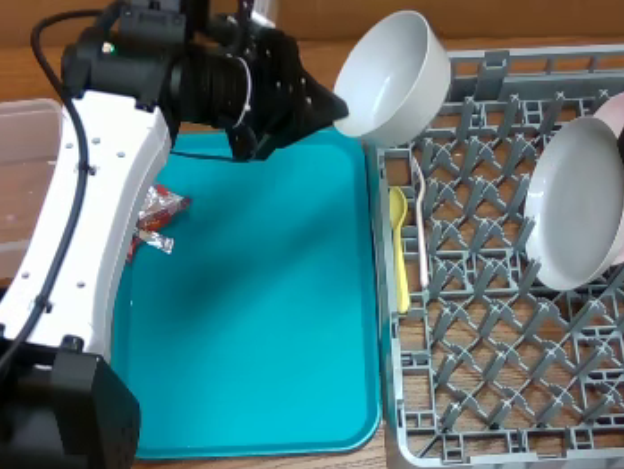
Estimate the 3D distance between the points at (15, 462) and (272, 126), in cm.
34.3
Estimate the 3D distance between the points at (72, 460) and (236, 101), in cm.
31.6
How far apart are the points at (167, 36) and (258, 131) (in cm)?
12.1
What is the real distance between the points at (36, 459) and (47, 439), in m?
0.015
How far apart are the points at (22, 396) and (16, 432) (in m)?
0.025
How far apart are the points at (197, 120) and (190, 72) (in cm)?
8.5
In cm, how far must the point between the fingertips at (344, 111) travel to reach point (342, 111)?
1.3
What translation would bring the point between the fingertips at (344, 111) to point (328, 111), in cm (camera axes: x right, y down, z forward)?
-1.5, 0.8, -3.0
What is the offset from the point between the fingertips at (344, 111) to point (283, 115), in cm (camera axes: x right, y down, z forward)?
-5.3, 1.8, -5.8
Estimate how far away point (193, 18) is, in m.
0.622
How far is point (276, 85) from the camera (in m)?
0.672
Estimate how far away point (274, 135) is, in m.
0.701
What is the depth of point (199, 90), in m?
0.610
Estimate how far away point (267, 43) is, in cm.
68.2
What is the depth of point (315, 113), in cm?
70.4
